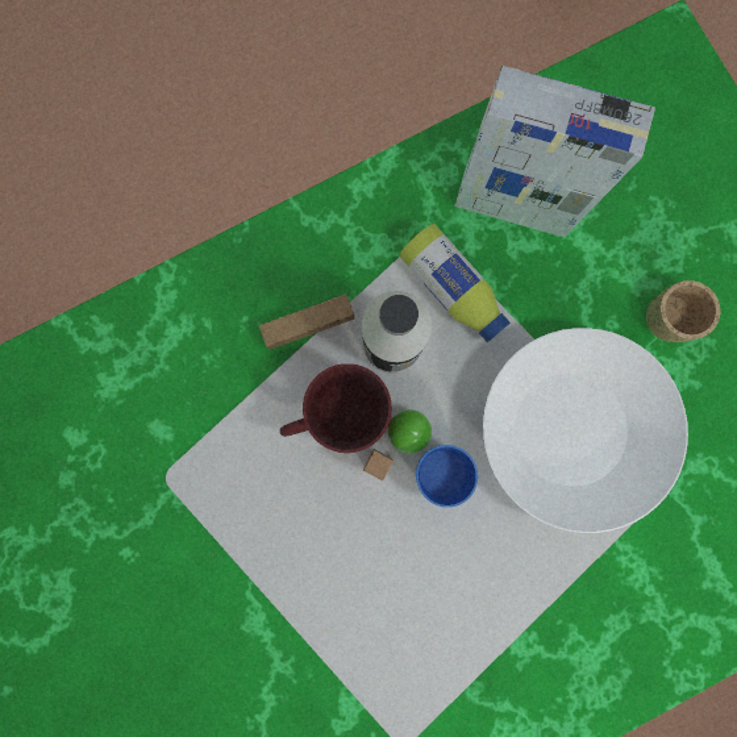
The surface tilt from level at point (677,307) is 1°.
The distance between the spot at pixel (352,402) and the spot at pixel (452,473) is 12.1 cm.
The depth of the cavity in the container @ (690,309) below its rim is 3.9 cm.
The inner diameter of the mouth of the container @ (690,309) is 4.8 cm.
